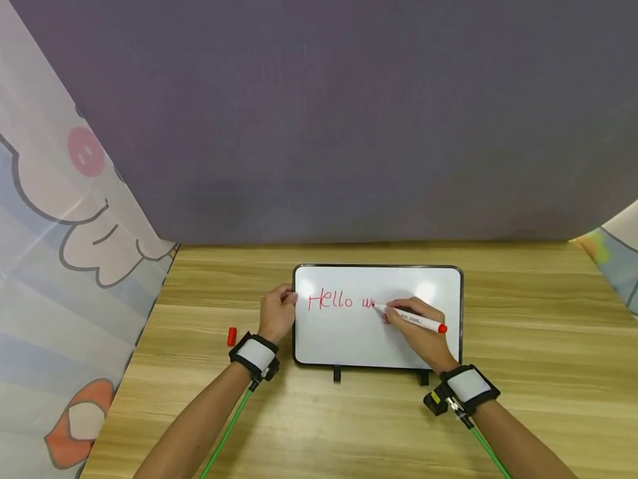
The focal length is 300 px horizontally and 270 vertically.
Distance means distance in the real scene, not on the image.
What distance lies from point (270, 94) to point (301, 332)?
450 mm

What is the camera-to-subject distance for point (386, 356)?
0.560 meters

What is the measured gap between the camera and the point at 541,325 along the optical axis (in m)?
0.653

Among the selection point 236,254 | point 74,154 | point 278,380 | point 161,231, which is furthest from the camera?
point 236,254

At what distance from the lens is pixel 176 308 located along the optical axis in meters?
0.648

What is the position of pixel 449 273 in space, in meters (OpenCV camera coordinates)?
(0.231, 0.068, 0.566)

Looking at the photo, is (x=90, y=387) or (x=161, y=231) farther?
(x=161, y=231)

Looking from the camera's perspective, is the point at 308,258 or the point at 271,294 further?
the point at 308,258

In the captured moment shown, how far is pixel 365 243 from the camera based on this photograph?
2.601 ft

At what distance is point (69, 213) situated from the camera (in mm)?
412

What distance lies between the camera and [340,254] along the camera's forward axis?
743mm

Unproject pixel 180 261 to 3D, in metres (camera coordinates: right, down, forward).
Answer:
(-0.354, 0.063, 0.731)

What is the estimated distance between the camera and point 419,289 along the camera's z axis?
55.9cm

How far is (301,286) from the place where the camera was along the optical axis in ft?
1.843

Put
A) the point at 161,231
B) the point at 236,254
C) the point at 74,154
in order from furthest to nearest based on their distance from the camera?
the point at 236,254, the point at 161,231, the point at 74,154

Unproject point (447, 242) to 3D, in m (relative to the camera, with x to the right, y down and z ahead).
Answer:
(0.322, 0.009, 0.801)

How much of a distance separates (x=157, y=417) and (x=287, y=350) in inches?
10.15

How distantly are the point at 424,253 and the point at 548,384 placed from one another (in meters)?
0.334

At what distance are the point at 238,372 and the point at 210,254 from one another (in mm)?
406

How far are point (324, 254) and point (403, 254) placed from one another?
18.4 centimetres

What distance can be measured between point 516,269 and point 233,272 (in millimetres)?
648

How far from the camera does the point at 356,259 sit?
718 mm

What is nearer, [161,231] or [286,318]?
[286,318]
